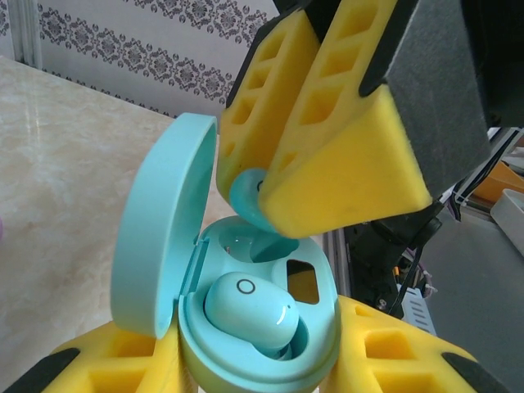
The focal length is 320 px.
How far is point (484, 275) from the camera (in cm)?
57.1
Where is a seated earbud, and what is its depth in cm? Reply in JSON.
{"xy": [246, 306], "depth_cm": 6.7}
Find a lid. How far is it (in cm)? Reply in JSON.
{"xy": [162, 217], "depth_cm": 5.7}
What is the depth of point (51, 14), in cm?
67.2
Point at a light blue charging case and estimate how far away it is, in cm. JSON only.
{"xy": [148, 254], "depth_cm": 5.7}
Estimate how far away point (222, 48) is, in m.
0.659
